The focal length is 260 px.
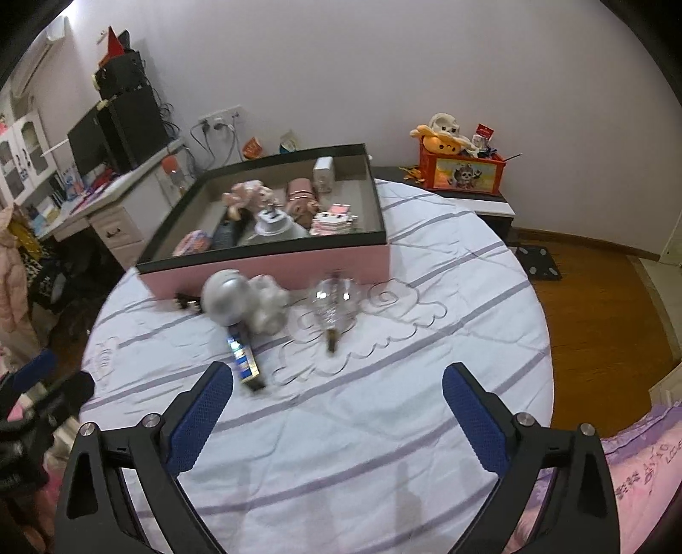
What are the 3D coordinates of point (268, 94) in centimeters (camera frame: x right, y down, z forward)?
(-29.3, -85.6, 87.6)

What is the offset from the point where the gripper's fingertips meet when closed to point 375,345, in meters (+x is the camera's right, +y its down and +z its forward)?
(0.031, 0.007, 0.079)

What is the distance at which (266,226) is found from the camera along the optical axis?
0.801 ft

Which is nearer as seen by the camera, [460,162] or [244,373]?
[244,373]

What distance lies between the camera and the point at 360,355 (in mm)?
204

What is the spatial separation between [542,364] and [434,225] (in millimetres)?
198

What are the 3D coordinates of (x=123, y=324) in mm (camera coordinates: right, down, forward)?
(-274, 42, 254)

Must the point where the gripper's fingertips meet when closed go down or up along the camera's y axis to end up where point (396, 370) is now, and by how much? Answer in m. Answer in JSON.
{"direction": "down", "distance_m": 0.023}

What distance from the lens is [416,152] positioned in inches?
40.78

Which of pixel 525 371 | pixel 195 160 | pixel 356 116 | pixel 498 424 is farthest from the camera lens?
pixel 195 160

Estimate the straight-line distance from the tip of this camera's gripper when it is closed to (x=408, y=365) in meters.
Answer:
0.086

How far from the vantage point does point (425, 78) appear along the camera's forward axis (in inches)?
29.79

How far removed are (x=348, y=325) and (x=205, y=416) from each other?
155 mm

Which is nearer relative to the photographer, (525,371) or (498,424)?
(498,424)

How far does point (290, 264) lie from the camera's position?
0.234 metres

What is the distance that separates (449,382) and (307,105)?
1182 mm

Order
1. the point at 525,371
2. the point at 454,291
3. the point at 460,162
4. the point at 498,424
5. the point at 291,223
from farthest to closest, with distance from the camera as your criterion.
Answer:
the point at 460,162 → the point at 291,223 → the point at 454,291 → the point at 525,371 → the point at 498,424

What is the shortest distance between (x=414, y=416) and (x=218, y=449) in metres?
0.149

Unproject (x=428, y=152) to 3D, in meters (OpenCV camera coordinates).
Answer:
(0.338, -0.513, 0.823)

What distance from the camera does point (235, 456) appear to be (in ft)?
0.517

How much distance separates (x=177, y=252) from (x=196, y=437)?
27.7cm

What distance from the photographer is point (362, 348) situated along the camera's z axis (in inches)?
8.17

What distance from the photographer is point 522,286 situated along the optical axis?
22.2 cm

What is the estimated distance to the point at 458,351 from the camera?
19.2 cm

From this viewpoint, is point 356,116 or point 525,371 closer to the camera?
point 525,371

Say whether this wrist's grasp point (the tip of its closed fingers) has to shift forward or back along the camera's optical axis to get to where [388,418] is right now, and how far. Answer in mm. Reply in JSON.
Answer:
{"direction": "forward", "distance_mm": 38}

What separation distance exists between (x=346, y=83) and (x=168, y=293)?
3.448 feet
